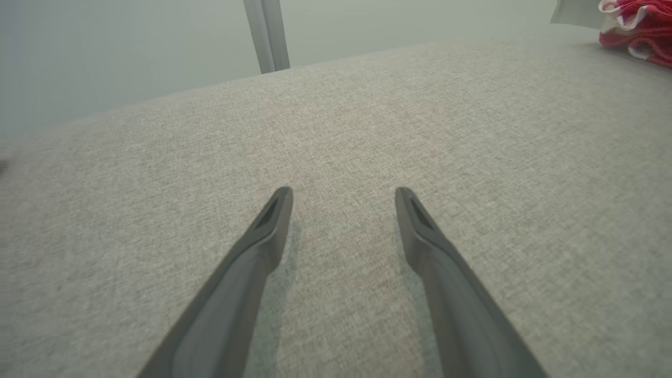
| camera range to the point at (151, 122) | 19.5 cm. |
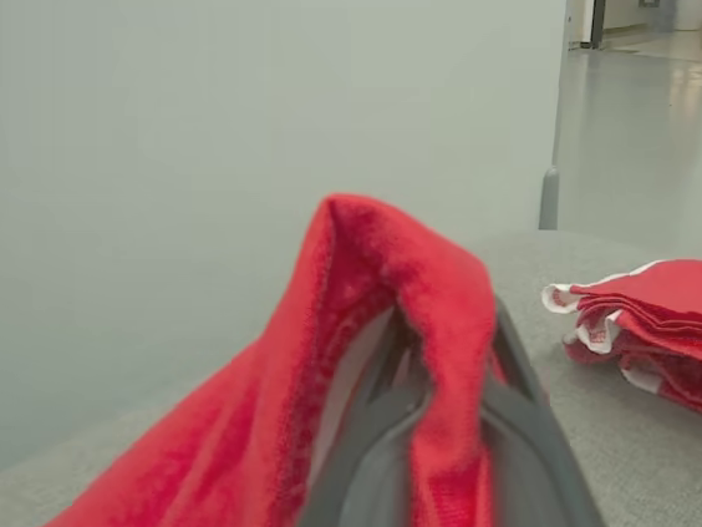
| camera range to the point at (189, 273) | 68.1 cm. |
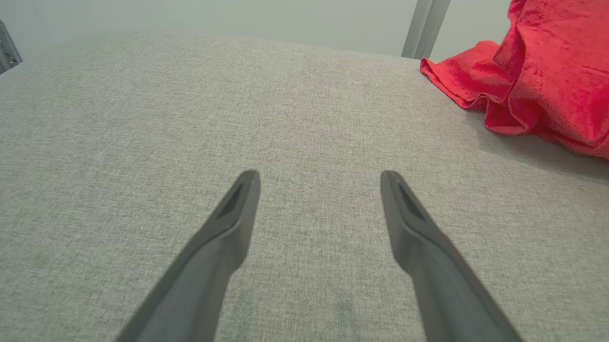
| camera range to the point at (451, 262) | 6.8 cm. |
